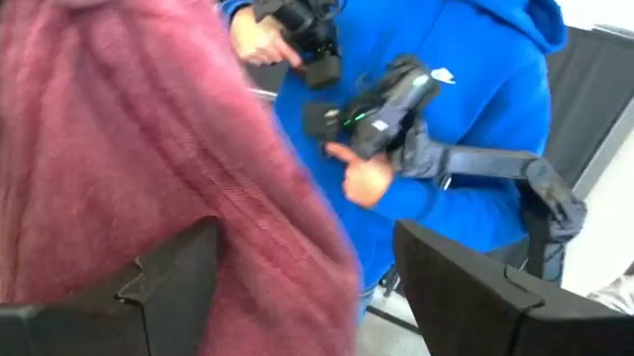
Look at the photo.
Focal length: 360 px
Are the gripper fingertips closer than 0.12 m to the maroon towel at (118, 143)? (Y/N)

Y

